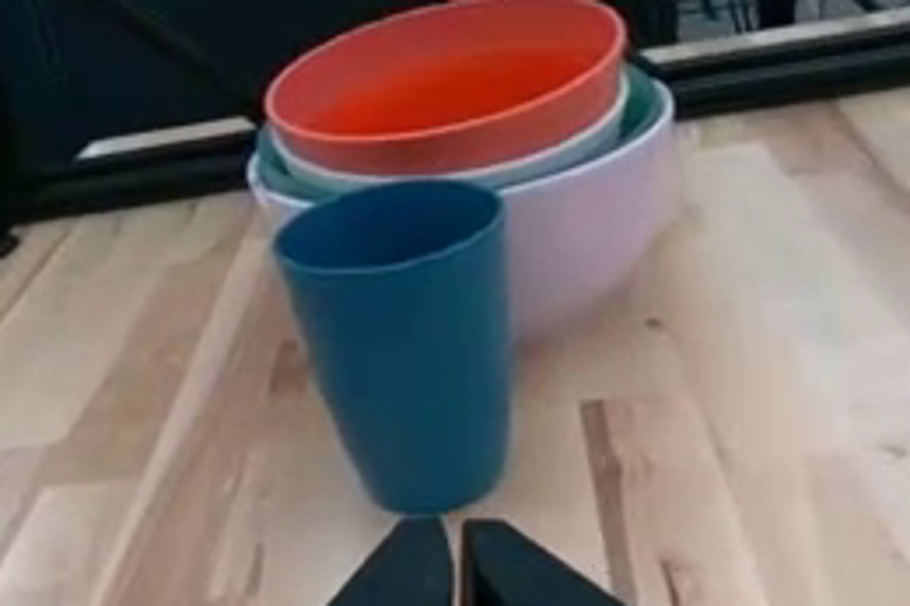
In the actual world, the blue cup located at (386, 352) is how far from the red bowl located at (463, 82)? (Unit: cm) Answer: approx. 21.6 centimeters
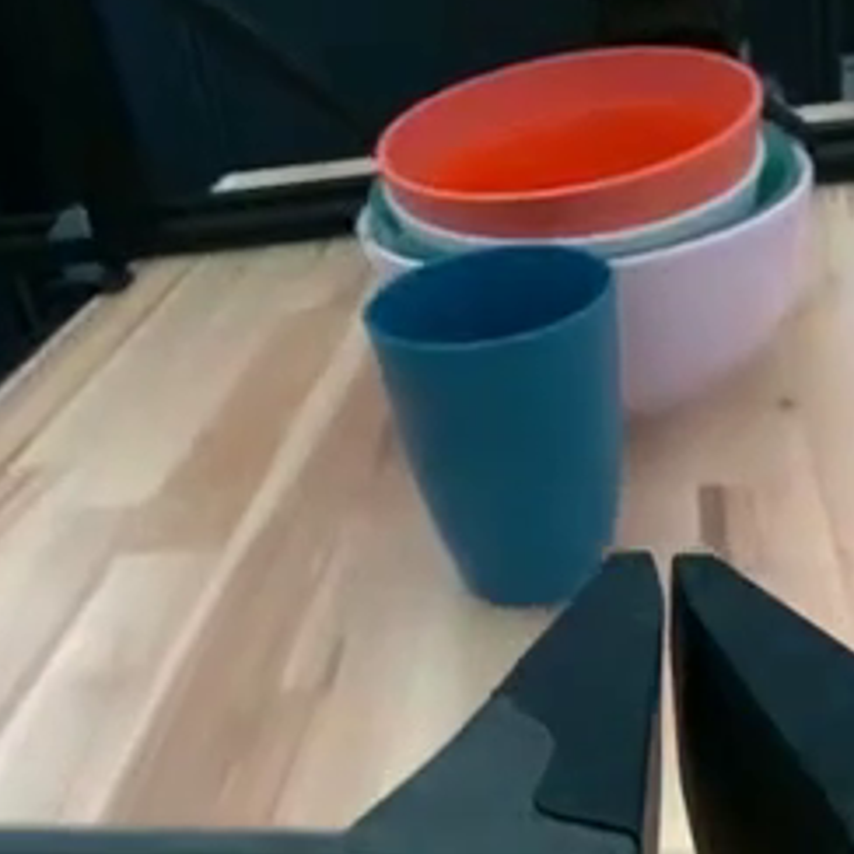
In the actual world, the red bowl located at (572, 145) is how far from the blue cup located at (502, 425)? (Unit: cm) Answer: approx. 21.4 centimeters
